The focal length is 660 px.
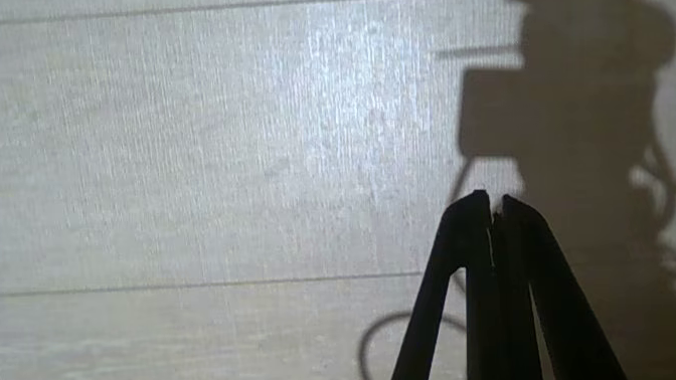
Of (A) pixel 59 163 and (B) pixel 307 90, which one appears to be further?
(A) pixel 59 163

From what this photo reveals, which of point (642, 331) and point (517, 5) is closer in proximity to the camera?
point (517, 5)

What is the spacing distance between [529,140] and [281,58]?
17.9 cm

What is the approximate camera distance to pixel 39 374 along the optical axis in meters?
0.55

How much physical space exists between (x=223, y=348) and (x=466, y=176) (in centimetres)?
23.1

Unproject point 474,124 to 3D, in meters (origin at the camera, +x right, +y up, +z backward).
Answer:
(0.096, 0.046, -0.451)

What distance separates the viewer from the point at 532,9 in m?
0.43

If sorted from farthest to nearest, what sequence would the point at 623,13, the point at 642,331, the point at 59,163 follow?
the point at 59,163
the point at 642,331
the point at 623,13

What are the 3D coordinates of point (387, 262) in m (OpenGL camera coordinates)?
(0.038, -0.054, -0.483)

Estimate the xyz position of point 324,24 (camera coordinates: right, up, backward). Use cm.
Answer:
(-0.7, 11.0, -45.3)

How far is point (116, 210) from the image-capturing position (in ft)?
1.66

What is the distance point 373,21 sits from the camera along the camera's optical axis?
448 millimetres

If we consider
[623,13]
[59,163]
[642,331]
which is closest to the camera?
[623,13]

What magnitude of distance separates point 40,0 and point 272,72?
160mm

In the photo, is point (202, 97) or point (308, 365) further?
point (308, 365)

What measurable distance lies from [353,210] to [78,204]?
20.2 cm

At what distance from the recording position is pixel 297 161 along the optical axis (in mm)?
477

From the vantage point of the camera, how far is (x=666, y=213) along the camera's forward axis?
443mm

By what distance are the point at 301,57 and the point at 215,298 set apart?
191 mm

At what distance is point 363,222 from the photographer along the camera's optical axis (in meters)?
0.48

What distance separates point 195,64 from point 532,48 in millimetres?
229

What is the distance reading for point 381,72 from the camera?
1.490 ft

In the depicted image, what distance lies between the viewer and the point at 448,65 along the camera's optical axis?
17.57 inches
